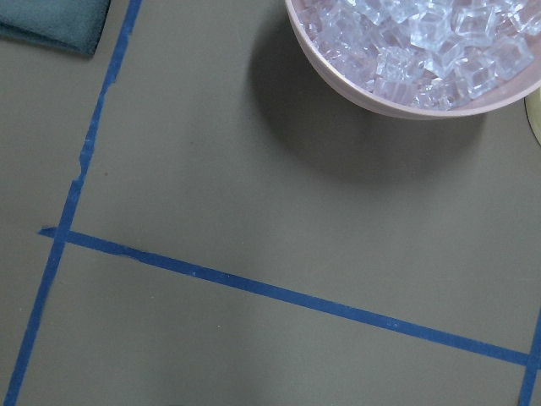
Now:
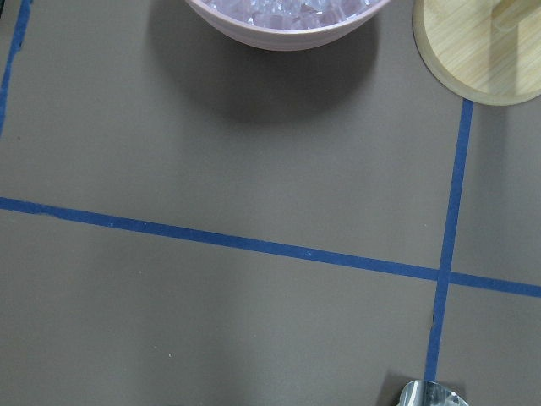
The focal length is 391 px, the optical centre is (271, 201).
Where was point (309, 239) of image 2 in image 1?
[397, 310]
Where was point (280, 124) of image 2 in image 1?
[377, 185]
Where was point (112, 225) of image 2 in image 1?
[194, 274]
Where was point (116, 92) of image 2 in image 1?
[210, 136]
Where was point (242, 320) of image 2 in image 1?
[319, 388]
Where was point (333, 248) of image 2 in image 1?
[421, 321]
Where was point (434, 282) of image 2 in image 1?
[522, 367]
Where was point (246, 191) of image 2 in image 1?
[335, 252]
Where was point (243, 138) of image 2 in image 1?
[337, 196]
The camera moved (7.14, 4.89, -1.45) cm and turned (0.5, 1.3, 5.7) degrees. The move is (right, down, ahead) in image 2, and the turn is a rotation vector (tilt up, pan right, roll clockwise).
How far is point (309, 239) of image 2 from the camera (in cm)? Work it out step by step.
In image 1: (397, 310)
Lens distortion: small
With the camera's turn undone = (397, 310) rotated by (-0.5, -1.3, -5.7) degrees = (398, 300)
Parallax in x = 398 - 309 = 89 px
Pixels from centre = 398 - 271 = 127 px
Depth = (focal length × move right - pixels from centre × move ahead) / parallax = (391 × 7.14 - 127 × (-1.45)) / 89 = (2791.74 - (-184.15)) / 89 = 2975.89 / 89 = 33.4 cm
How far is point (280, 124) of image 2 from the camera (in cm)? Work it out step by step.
In image 1: (377, 185)
Lens distortion: small
With the camera's turn undone = (377, 185) rotated by (-0.5, -1.3, -5.7) degrees = (366, 179)
Parallax in x = 366 - 280 = 86 px
Pixels from centre = 366 - 271 = 95 px
Depth = (focal length × move right - pixels from centre × move ahead) / parallax = (391 × 7.14 - 95 × (-1.45)) / 86 = (2791.74 - (-137.75)) / 86 = 2929.49 / 86 = 34.1 cm
